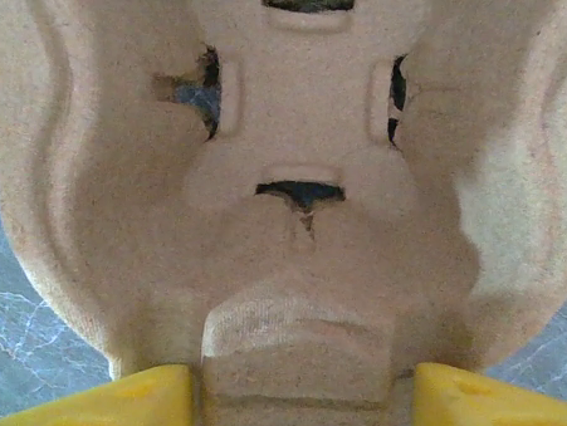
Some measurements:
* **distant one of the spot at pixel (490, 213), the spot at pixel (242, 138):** The spot at pixel (242, 138).
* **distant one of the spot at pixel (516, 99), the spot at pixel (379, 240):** The spot at pixel (379, 240).
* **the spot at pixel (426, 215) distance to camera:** 11.1 cm.
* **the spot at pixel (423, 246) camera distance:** 10.5 cm.
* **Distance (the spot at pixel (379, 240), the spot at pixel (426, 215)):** 1.3 cm.
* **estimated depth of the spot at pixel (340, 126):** 11.9 cm.
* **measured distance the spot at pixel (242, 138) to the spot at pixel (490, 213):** 6.0 cm.
